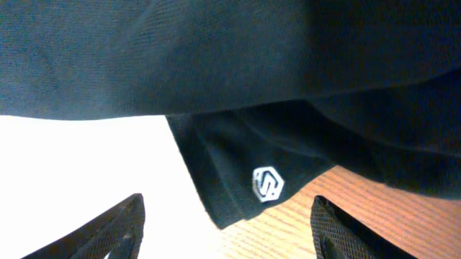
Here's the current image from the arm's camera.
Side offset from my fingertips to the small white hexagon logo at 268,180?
right 2cm
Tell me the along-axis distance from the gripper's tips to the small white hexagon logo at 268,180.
2cm
